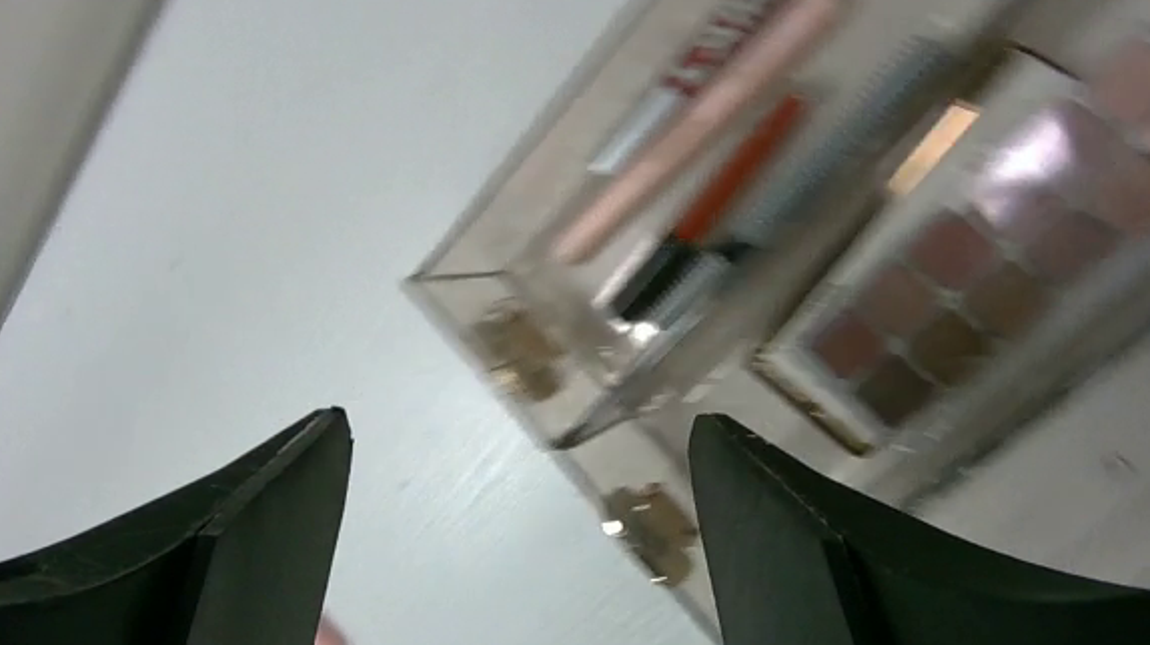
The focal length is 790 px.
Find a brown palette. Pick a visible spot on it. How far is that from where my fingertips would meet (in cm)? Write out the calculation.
Where the fingertips would meet: pixel (516, 429), depth ≈ 14.9 cm
Brown palette: pixel (1064, 193), depth ≈ 22.0 cm
Forward = object depth - fingertip depth = 22.0 - 14.9 = 7.1 cm
Right of the fingertips ≈ 15.5 cm
Down from the fingertips ≈ -5.6 cm
Distance = √(forward² + right² + down²) = √(7.1² + 15.5² + (-5.6)²) = 17.9 cm
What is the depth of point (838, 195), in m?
0.262
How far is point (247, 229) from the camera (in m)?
0.392
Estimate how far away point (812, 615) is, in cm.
8.7
